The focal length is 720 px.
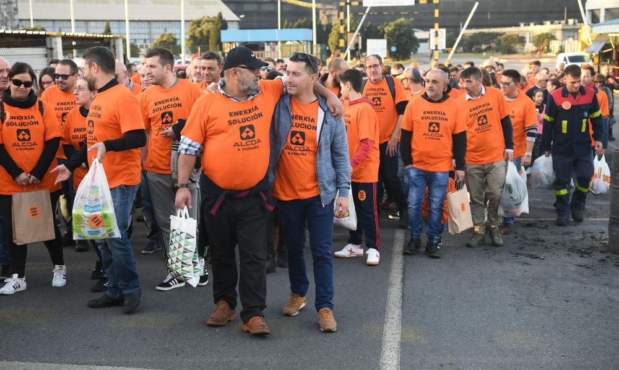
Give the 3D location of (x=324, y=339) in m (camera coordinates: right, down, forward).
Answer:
(0.10, 1.11, 5.14)

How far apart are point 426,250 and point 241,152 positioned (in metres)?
3.20

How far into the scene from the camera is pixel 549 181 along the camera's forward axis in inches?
380

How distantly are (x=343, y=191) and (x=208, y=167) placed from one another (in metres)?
1.06

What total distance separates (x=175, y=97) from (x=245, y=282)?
2.13 meters

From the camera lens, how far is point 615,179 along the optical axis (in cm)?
773

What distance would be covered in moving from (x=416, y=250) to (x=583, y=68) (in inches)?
221

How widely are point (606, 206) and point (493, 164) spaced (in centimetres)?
313

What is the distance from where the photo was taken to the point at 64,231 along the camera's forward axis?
8.96 metres

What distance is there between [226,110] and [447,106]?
3.06 m

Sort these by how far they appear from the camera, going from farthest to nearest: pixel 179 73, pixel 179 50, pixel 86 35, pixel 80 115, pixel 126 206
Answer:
1. pixel 179 50
2. pixel 86 35
3. pixel 179 73
4. pixel 80 115
5. pixel 126 206

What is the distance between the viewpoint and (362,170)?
7422 millimetres

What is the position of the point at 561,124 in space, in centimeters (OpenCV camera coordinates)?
(326, -79, 923)

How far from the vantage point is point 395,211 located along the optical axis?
993 centimetres

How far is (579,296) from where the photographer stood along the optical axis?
241 inches

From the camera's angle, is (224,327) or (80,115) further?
(80,115)

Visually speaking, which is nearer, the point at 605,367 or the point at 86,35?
the point at 605,367

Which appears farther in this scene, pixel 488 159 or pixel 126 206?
pixel 488 159

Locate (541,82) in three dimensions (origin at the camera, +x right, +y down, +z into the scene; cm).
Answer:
(476, -210, 1469)

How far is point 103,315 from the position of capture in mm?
5695

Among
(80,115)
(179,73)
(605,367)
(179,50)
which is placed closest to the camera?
(605,367)

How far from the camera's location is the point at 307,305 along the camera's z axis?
5.92 metres

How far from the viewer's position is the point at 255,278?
5.23 m
